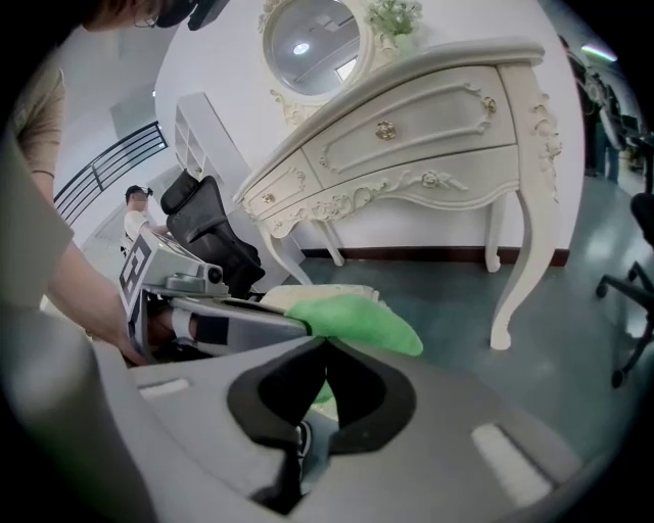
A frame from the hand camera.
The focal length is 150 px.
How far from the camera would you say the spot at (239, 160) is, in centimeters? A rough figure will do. Approximately 106cm.
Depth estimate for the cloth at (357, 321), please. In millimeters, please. Approximately 110mm.
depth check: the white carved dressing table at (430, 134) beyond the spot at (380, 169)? Nope.
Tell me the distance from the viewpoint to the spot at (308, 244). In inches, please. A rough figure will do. Approximately 57in.
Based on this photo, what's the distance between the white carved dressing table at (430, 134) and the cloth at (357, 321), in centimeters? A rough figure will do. Approximately 28cm.
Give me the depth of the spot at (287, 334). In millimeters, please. Approximately 95mm.
